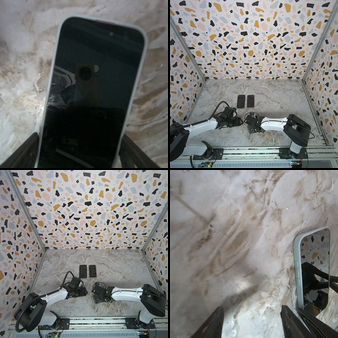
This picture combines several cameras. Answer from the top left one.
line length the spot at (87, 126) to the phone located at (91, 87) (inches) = 1.4
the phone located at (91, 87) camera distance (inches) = 3.6
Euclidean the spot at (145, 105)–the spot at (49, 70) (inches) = 4.0
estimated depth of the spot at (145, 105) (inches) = 3.8
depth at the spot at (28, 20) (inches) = 3.3
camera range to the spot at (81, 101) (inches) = 3.6
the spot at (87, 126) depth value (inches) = 3.7
